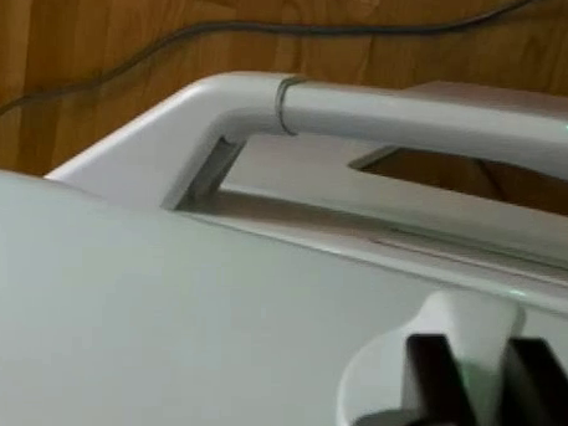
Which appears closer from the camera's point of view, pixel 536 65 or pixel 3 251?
pixel 3 251

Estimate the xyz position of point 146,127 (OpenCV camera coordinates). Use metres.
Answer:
(-0.045, -0.027, 0.302)

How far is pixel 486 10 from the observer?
1026mm

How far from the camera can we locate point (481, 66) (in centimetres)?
103.8

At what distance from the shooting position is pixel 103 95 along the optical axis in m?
1.24

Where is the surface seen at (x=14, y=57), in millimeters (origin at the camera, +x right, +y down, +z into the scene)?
(-367, -209, 1280)

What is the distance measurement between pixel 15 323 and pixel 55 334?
11 millimetres

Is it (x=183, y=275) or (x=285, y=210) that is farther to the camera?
(x=285, y=210)

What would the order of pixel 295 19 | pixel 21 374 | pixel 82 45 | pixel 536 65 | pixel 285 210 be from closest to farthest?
1. pixel 21 374
2. pixel 285 210
3. pixel 536 65
4. pixel 295 19
5. pixel 82 45

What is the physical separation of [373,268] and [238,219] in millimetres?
76

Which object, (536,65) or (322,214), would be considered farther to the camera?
(536,65)

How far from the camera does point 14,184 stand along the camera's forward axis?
0.26 meters

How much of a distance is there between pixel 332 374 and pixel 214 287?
41 millimetres

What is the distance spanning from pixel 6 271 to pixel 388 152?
0.27 m

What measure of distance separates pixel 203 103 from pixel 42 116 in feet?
3.39

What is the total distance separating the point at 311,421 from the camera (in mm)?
194

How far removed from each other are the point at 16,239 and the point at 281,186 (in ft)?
0.42

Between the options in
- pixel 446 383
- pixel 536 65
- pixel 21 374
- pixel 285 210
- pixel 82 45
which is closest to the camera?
pixel 446 383

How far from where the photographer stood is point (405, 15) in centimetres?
106.1

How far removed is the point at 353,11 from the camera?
1084 mm

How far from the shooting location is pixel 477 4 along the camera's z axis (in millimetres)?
1028

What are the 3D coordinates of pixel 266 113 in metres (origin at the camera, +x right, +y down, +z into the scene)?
(-0.005, -0.031, 0.288)

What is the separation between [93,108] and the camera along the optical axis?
49.01 inches
